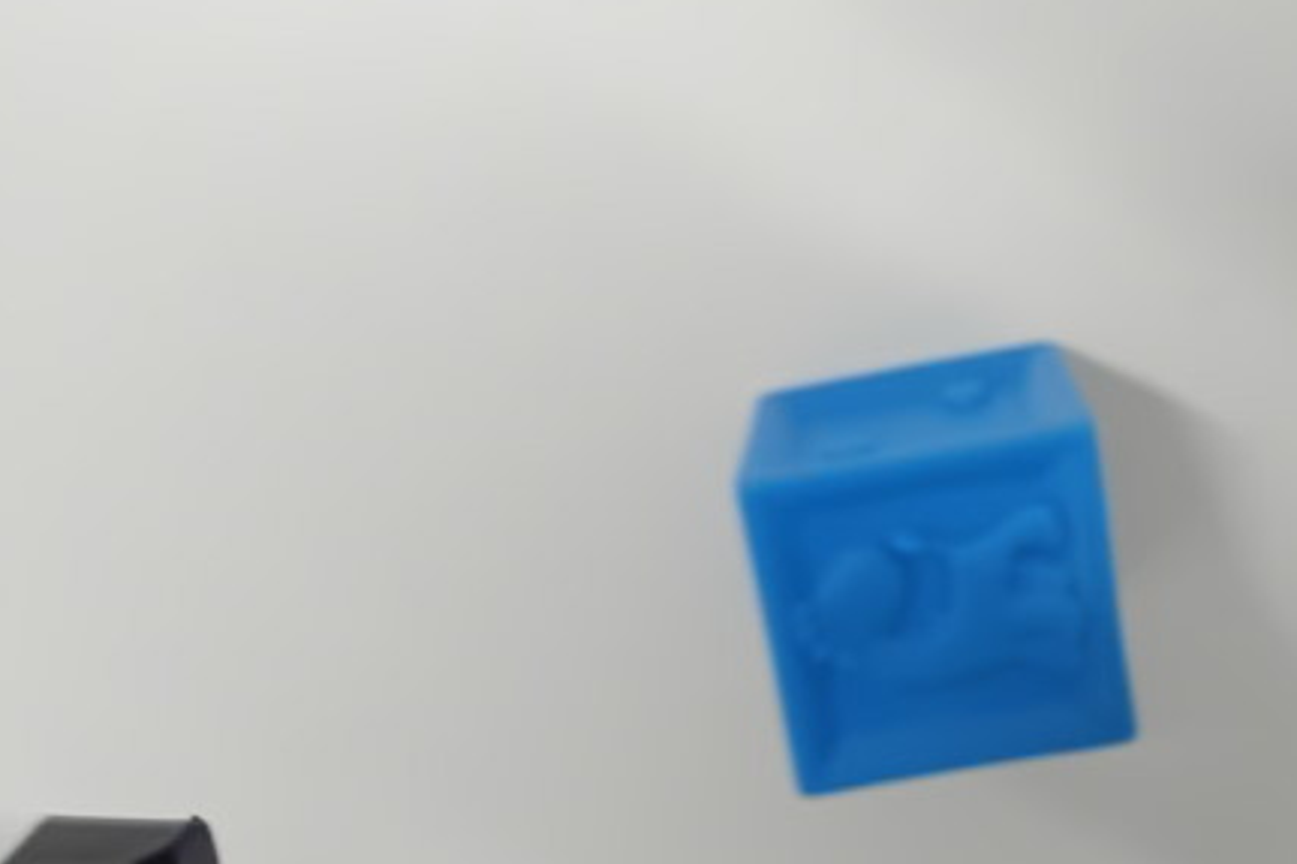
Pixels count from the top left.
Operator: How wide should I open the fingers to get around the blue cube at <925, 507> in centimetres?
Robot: 5.2 cm
